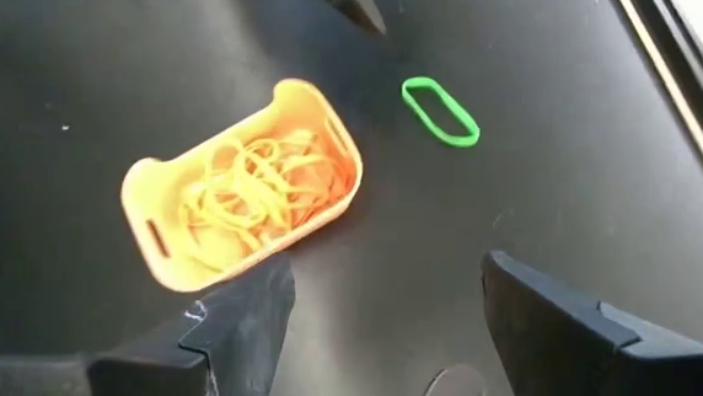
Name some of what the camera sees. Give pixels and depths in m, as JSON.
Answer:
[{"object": "orange basket", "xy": [248, 188], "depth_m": 0.314}]

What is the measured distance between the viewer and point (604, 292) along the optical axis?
29.8 cm

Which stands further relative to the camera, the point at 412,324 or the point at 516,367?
the point at 412,324

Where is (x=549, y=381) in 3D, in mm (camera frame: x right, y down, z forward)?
(37, 34, 73)

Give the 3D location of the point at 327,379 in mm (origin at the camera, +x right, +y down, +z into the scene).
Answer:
(-18, 136, 296)

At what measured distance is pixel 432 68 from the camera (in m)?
0.353

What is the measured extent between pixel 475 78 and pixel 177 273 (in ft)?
0.939

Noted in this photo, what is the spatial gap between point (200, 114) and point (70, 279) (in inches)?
6.89

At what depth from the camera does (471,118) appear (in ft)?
1.112

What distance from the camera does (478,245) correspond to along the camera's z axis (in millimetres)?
313

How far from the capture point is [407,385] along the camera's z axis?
29.2 centimetres

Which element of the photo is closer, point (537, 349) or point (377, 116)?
point (537, 349)

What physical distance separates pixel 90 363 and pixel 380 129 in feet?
1.046

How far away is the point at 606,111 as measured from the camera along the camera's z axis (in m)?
0.333

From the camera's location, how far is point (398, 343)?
29.9 cm

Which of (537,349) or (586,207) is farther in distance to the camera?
(586,207)

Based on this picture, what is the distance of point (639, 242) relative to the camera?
30.5cm

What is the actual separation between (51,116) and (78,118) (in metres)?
0.027
